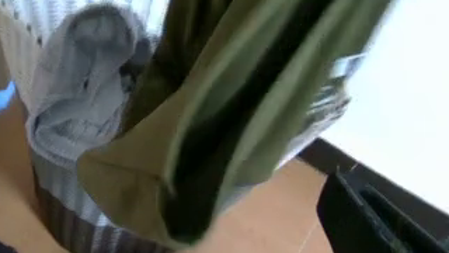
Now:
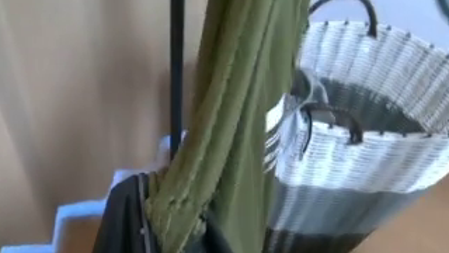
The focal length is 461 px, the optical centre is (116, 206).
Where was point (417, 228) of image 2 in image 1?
[251, 212]
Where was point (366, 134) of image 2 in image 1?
hidden
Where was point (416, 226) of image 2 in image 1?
[249, 210]
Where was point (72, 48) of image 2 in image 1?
out of view
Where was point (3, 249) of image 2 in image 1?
out of view
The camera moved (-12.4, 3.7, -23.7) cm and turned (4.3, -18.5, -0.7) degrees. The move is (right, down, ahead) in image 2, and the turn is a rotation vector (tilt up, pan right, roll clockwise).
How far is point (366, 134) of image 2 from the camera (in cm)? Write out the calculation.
Same point in image 1: hidden, so can't triangulate
Depth by eye ≈ 75.1 cm
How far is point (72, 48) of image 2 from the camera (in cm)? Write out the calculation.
Same point in image 1: out of view, so can't triangulate
Depth by eye ≈ 87.7 cm
